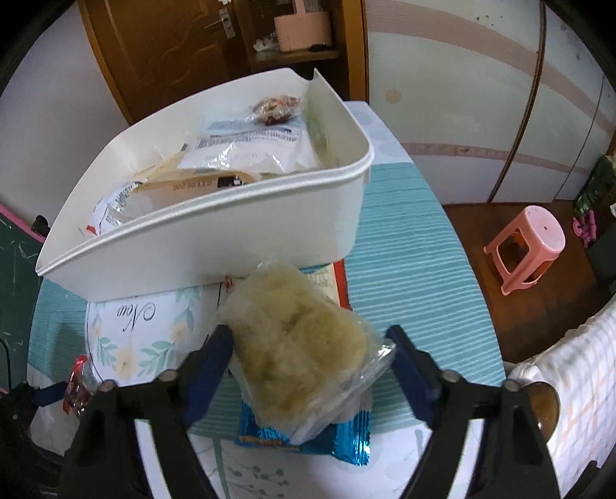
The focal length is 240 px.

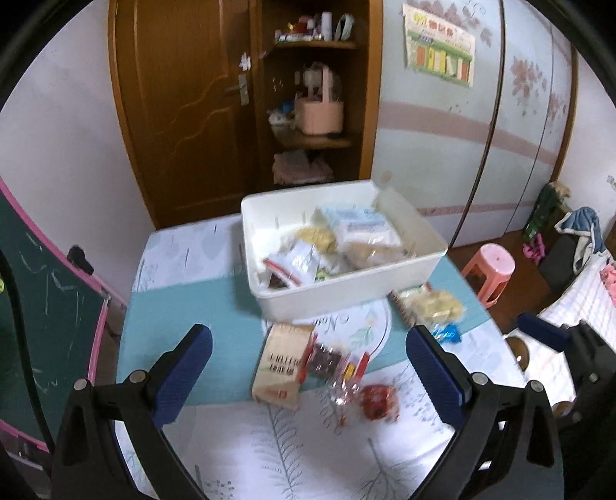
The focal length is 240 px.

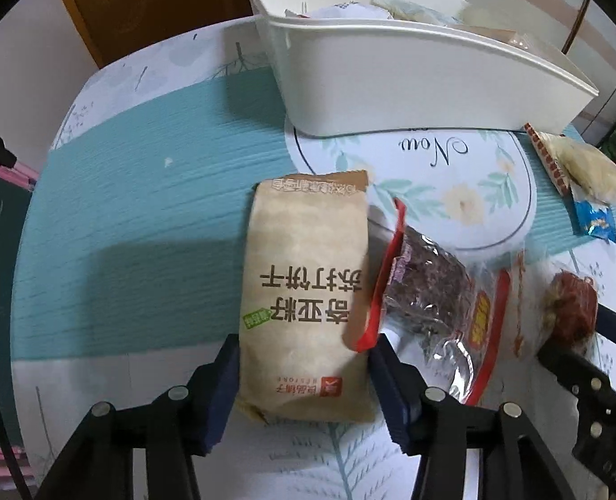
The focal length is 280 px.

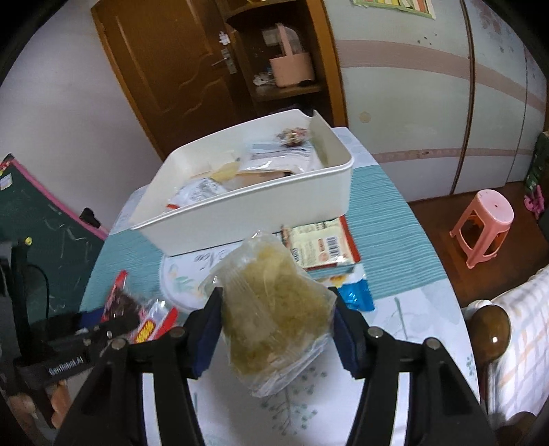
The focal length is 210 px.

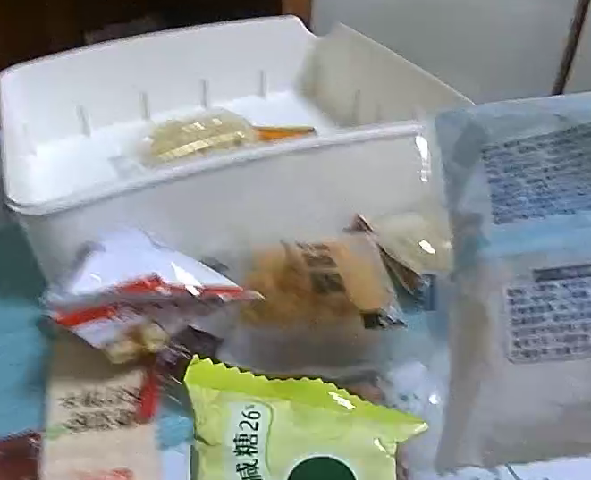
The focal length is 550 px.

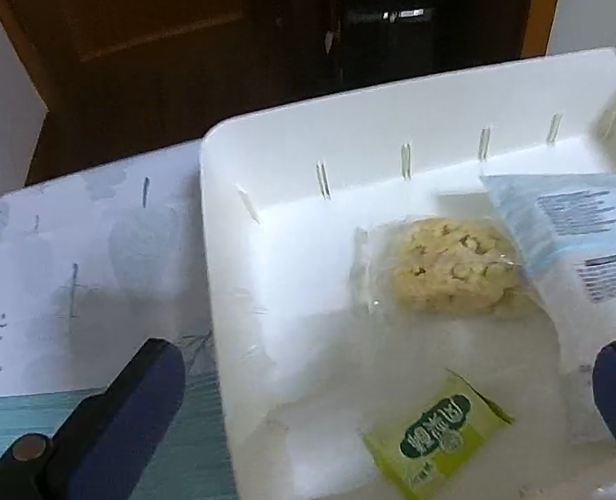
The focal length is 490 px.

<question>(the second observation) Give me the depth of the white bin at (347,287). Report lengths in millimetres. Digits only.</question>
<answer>320</answer>
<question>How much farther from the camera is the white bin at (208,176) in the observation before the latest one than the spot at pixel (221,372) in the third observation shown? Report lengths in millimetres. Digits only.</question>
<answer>215</answer>
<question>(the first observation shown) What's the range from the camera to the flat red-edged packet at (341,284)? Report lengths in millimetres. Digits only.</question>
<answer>145</answer>
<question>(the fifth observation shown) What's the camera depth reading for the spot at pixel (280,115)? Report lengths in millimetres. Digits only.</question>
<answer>534</answer>
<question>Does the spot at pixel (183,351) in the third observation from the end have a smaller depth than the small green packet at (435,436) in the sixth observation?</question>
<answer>yes</answer>
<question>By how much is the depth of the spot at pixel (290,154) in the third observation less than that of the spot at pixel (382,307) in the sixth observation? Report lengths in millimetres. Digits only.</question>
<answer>133</answer>
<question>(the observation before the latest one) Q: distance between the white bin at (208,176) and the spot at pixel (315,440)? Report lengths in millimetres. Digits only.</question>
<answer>220</answer>
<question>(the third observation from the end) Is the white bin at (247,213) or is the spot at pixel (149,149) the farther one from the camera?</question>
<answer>spot at pixel (149,149)</answer>
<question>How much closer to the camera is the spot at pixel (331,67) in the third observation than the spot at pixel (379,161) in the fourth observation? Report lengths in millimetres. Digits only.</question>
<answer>758</answer>
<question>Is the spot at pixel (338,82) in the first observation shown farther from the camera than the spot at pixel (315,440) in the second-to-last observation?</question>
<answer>yes</answer>
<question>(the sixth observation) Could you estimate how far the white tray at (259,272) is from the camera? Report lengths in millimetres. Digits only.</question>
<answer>321</answer>
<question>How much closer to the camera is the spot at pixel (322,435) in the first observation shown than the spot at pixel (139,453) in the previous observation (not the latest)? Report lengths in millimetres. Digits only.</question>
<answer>138</answer>
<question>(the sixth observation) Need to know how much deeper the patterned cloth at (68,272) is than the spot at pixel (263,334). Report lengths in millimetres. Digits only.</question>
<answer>58</answer>
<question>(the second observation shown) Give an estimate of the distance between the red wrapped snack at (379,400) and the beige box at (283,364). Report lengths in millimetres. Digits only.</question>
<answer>133</answer>
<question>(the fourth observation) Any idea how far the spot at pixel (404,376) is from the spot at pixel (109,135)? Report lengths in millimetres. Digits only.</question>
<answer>1594</answer>
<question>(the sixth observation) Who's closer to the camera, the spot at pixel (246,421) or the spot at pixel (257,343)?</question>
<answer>spot at pixel (246,421)</answer>
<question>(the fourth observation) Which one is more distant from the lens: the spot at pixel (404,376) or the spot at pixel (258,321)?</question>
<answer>spot at pixel (404,376)</answer>
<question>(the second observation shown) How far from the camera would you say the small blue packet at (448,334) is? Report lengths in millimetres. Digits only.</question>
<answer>303</answer>
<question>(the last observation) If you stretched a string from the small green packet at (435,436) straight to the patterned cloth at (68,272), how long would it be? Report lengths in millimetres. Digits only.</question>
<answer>289</answer>
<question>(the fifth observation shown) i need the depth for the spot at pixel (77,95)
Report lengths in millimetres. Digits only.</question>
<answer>461</answer>
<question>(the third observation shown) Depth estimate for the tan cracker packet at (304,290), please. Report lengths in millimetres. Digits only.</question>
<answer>117</answer>
